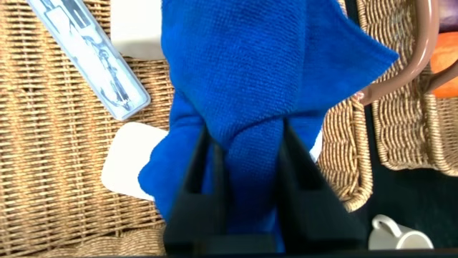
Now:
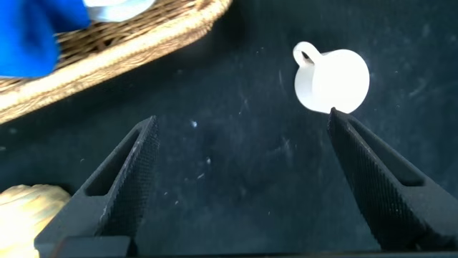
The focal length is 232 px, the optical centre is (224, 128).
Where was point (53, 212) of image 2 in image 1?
out of view
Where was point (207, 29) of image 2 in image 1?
hidden
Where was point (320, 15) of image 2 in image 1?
[390, 190]
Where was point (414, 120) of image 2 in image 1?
out of view
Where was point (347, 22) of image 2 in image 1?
[407, 198]
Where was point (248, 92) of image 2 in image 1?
hidden
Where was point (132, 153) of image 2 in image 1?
on the gripper
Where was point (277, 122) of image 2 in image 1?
out of view
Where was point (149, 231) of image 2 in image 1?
out of view
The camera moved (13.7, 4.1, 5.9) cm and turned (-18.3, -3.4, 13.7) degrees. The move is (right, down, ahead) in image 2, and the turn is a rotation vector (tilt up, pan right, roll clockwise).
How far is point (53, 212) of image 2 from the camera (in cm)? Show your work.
Match in image 1: out of view, so can't triangulate
Depth: about 17.8 cm
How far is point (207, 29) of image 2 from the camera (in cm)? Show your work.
Match in image 1: hidden, so can't triangulate
Depth: about 19.7 cm
